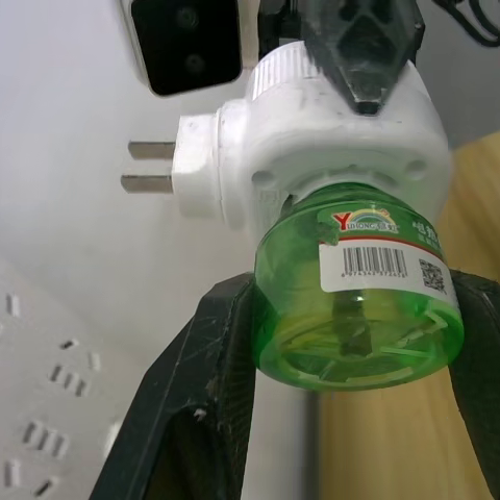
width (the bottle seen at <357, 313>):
3.8cm
